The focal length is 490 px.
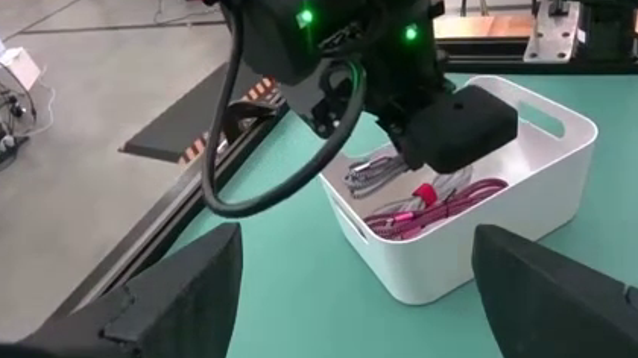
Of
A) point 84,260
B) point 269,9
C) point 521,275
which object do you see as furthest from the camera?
point 84,260

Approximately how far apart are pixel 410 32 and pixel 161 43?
11.347ft

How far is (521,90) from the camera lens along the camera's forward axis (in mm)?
434

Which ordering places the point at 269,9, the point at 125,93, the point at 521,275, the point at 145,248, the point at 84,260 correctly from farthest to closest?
the point at 125,93 > the point at 84,260 > the point at 145,248 > the point at 269,9 > the point at 521,275

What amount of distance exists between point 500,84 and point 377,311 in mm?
242

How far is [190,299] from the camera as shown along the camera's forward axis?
74 millimetres

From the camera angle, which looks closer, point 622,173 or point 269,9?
point 269,9

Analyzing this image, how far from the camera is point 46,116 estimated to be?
9.777ft

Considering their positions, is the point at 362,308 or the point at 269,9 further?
the point at 362,308

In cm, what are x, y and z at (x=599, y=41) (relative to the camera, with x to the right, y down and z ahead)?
(31.0, -15.2, 53.6)

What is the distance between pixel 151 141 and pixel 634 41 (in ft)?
7.322

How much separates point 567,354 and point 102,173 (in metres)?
2.503

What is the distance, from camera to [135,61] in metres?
3.285

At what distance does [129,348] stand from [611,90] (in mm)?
586

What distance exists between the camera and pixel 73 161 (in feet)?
8.138

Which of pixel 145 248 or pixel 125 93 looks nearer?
pixel 145 248

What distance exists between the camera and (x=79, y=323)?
2.48 inches

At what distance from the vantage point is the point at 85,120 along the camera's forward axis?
110.56 inches

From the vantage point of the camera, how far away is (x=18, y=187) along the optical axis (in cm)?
243.8

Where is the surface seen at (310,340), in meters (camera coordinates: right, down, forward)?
(-0.007, 0.131, 0.405)

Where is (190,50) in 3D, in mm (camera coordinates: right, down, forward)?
(-841, -841, 3174)

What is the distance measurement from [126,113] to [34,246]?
964 millimetres

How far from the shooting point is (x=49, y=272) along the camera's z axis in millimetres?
1897
